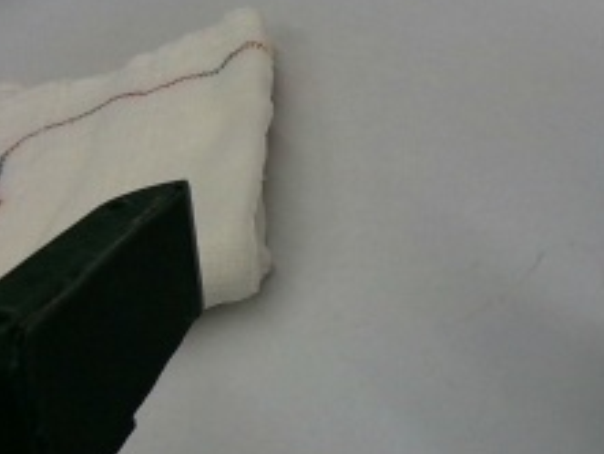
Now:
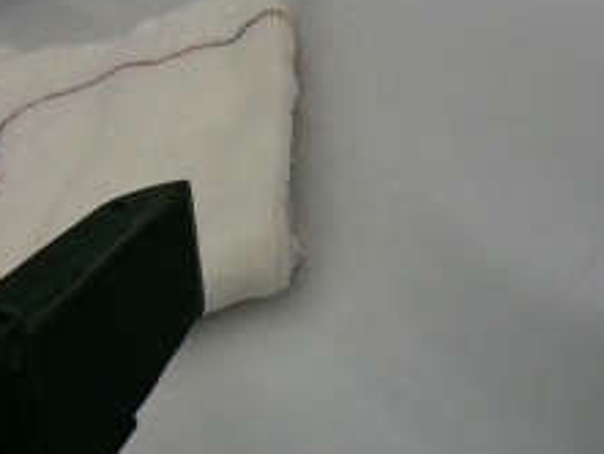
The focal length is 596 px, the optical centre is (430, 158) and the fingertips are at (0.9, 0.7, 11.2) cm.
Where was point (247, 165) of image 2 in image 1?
[222, 182]
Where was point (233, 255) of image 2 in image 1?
[206, 262]
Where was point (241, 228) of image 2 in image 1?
[214, 237]
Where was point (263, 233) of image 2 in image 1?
[234, 242]
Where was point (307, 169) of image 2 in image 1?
[280, 185]
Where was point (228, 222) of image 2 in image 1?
[202, 233]
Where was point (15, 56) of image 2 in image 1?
[19, 91]
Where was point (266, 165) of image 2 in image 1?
[240, 181]
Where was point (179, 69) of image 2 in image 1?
[167, 98]
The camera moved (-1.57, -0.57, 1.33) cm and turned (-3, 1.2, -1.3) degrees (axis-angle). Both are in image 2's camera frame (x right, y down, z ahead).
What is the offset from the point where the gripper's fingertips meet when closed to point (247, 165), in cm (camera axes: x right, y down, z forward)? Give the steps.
Same point in image 1: (222, 182)
Lens distortion: small
Without the rotation = (222, 182) rotated by (3, -1.2, 1.3) degrees = (208, 146)
Shift in x = 208 − 247 = -39 px
Pixels from centre = 208 − 430 = -222 px
Depth = (focal length × move right − pixels from centre × move ahead) ÷ shift = (596 × (-1.57) − (-222) × 1.33) ÷ (-39) = (-935.72 − (-295.26)) ÷ (-39) = -640.46 ÷ (-39) = 16.4 cm
Right of the camera = (x − centre x) × depth ÷ focal length = (247 − 430) × 16.4 ÷ 596 = -5.0 cm
Down from the camera = (y − centre y) × depth ÷ focal length = (165 − 158) × 16.4 ÷ 596 = 0.2 cm
Offset = (right, down, depth) − fingertips = (-5.0, 0.2, 16.4) − (0.9, 0.7, 11.2) = (-5.9, -0.5, 5.2) cm
If I closed now, would that point be between the fingertips? no
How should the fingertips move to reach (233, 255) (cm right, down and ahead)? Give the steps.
Same point in image 1: (206, 262)
Lens distortion: small
Without the rotation = (206, 262) rotated by (3, -1.2, 1.3) degrees = (191, 226)
Shift in x = 191 − 233 = -42 px
Pixels from centre = 191 − 430 = -239 px
Depth = (focal length × move right − pixels from centre × move ahead) ÷ shift = (596 × (-1.57) − (-239) × 1.33) ÷ (-42) = (-935.72 − (-317.87)) ÷ (-42) = -617.85 ÷ (-42) = 14.7 cm
Right of the camera = (x − centre x) × depth ÷ focal length = (233 − 430) × 14.7 ÷ 596 = -4.9 cm
Down from the camera = (y − centre y) × depth ÷ focal length = (255 − 158) × 14.7 ÷ 596 = 2.4 cm
Offset = (right, down, depth) − fingertips = (-4.9, 2.4, 14.7) − (0.9, 0.7, 11.2) = (-5.8, 1.7, 3.5) cm
If I closed now, would that point be between the fingertips? no
